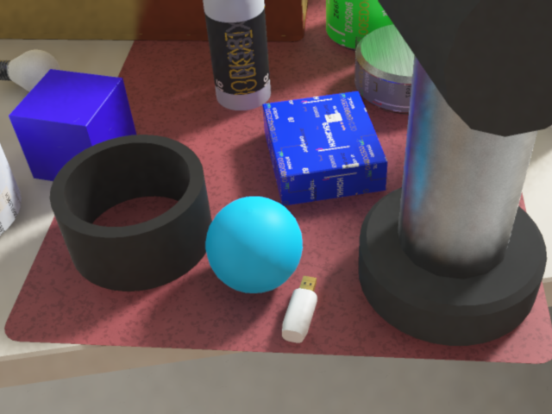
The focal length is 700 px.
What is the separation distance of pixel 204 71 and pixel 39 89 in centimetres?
15.3

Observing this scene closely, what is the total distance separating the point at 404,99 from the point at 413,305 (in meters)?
0.207

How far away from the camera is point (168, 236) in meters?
0.411

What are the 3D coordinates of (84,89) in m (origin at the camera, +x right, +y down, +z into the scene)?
(-0.132, -0.081, 0.490)

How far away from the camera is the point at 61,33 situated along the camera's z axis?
642mm

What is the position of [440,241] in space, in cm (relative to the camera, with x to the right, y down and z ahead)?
(8.6, 1.8, 36.3)

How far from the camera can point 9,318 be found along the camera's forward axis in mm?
422

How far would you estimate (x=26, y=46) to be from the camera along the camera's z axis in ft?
2.117

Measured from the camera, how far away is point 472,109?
278mm

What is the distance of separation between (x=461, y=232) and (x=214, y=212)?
0.602 feet

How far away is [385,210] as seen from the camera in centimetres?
42.0

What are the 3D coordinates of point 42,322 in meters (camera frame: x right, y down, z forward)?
(-0.137, 0.068, 0.419)

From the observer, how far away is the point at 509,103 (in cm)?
28.0

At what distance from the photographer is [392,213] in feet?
1.370

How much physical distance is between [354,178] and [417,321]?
0.406 ft

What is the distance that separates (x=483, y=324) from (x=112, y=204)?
0.258 meters

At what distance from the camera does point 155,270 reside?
423mm
